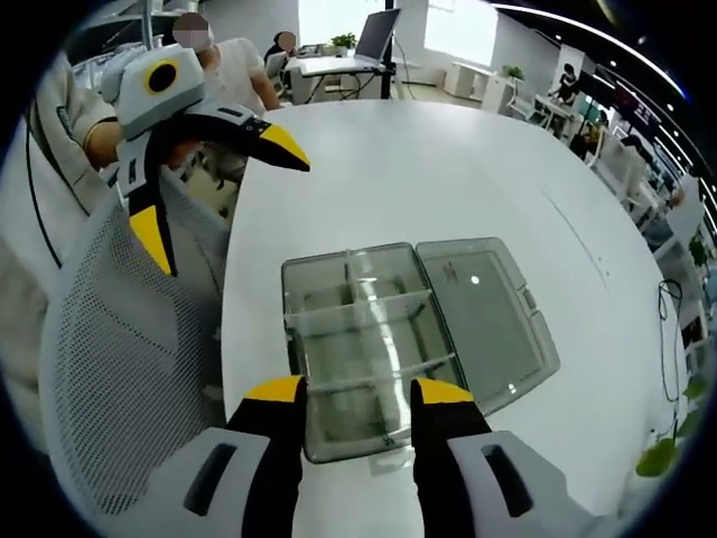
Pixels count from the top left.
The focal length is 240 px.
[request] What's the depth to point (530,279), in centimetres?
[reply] 24.6
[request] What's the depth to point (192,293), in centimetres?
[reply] 22.3
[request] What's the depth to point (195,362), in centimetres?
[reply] 19.9
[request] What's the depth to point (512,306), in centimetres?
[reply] 19.7
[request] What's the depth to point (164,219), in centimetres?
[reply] 11.2
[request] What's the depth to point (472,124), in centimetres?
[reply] 52.7
